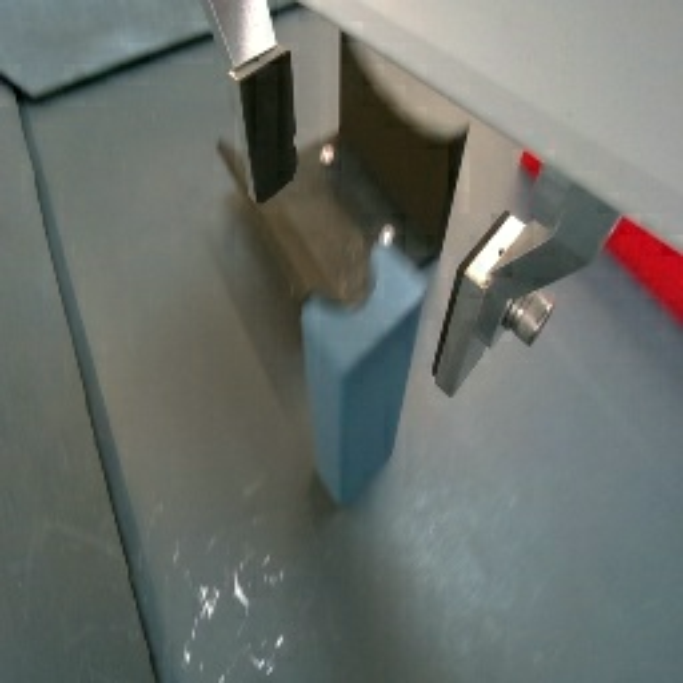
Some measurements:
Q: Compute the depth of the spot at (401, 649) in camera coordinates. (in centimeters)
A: It's 18.4 centimeters away.
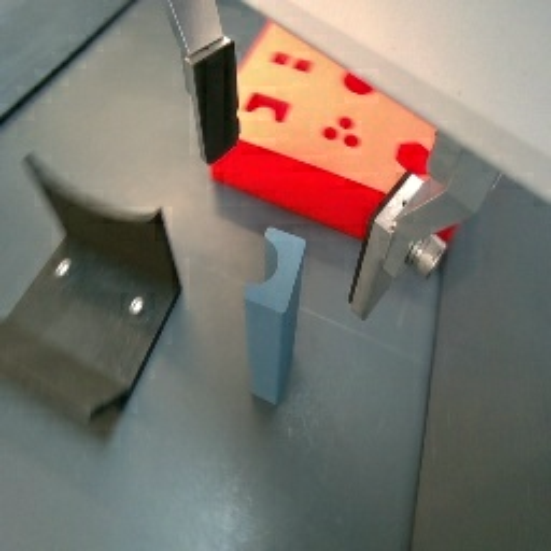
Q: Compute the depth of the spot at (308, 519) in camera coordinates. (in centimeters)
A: It's 21.7 centimeters away.
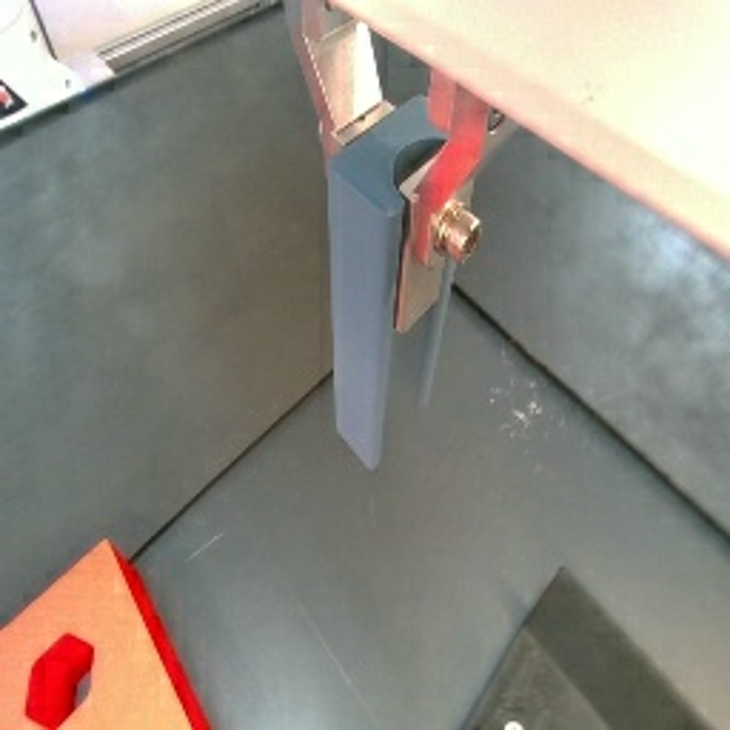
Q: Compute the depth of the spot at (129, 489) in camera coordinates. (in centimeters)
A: It's 30.8 centimeters away.
